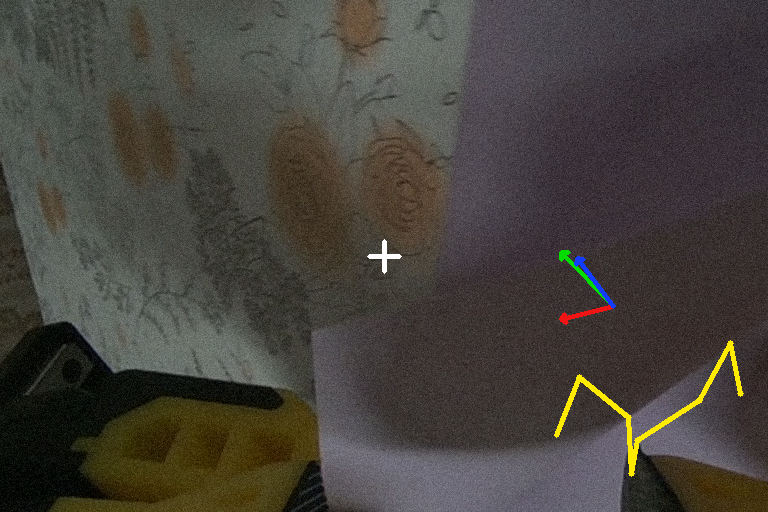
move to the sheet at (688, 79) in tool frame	2.8 centimetres to the right, 5.2 centimetres up and 2.0 centimetres forward
